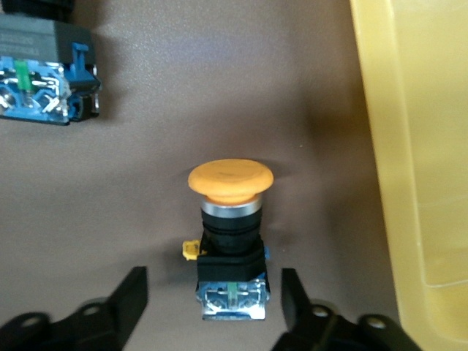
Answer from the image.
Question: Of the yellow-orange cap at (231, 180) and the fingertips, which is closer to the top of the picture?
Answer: The yellow-orange cap at (231, 180) is nearer the top of the picture than the fingertips.

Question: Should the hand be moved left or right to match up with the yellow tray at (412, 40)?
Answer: For the yellow tray at (412, 40), it's right.

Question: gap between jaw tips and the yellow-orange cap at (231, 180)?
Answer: Close to 2.8 in.

